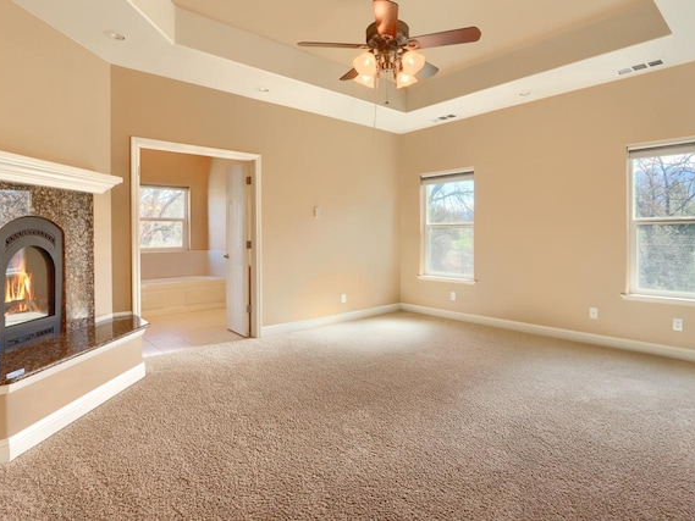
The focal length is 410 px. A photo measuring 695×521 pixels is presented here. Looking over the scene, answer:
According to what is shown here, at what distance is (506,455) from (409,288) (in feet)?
13.5

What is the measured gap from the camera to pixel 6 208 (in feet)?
8.77

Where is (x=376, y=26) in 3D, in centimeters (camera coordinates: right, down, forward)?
(20, -155, 272)

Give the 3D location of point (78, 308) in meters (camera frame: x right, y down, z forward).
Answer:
(-2.10, 0.37, 3.26)

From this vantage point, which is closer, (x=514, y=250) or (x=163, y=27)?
(x=163, y=27)

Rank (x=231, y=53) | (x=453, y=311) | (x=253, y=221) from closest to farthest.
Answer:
(x=231, y=53), (x=253, y=221), (x=453, y=311)

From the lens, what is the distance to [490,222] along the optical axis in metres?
5.24

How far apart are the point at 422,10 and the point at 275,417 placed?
11.0 ft

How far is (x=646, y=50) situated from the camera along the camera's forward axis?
11.2 feet

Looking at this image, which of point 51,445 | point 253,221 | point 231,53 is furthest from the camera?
point 253,221

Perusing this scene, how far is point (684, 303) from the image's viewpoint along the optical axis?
3774 millimetres

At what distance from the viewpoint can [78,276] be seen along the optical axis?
10.7 feet

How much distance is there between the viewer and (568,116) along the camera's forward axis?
4461 mm

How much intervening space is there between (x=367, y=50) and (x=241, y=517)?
3.01 meters

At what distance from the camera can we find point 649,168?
4.02m

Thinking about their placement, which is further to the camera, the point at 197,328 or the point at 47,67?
the point at 197,328

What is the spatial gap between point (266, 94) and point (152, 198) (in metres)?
3.93

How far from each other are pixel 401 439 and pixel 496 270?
3.35 metres

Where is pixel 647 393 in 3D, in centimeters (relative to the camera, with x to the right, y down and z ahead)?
(226, 100, 303)

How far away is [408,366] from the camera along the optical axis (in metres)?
3.73

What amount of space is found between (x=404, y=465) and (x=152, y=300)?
531 centimetres

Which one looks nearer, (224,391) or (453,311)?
(224,391)

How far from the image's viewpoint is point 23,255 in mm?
2846
